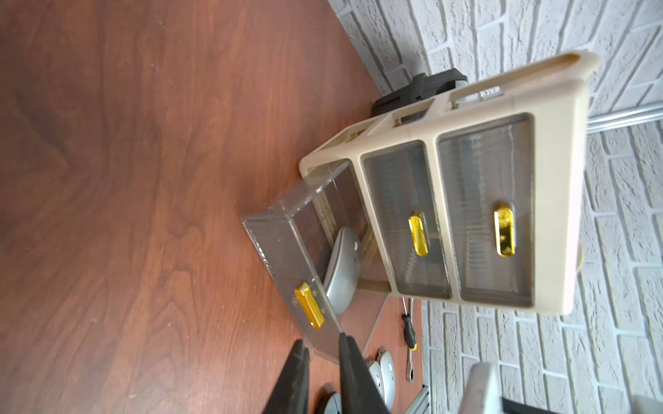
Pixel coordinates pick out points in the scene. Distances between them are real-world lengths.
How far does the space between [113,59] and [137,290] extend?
0.477 ft

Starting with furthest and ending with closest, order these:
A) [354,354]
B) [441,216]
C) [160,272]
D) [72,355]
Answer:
[441,216]
[160,272]
[72,355]
[354,354]

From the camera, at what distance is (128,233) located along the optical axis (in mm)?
154

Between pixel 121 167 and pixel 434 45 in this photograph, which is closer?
pixel 121 167

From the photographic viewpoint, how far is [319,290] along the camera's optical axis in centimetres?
20.6

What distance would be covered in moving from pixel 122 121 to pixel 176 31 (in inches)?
3.43

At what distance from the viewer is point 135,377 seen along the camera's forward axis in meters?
0.151

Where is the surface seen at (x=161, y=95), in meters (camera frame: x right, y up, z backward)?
(-0.124, 0.083, -0.175)

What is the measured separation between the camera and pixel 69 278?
13.1 centimetres

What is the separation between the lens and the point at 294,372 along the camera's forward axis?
0.074 m

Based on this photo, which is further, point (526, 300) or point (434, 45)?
point (434, 45)

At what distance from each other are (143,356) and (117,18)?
8.46 inches

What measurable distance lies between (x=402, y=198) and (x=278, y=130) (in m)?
0.158

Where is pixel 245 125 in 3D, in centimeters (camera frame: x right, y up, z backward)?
(-8.2, 8.2, -23.4)

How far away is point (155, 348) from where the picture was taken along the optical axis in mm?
161

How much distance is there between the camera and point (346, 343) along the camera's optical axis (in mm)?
88

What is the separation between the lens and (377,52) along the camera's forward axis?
0.498 meters

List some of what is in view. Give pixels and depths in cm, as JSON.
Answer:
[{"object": "silver mouse", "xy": [343, 272], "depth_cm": 29.3}, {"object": "screwdriver", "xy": [409, 330], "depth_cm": 56.5}]
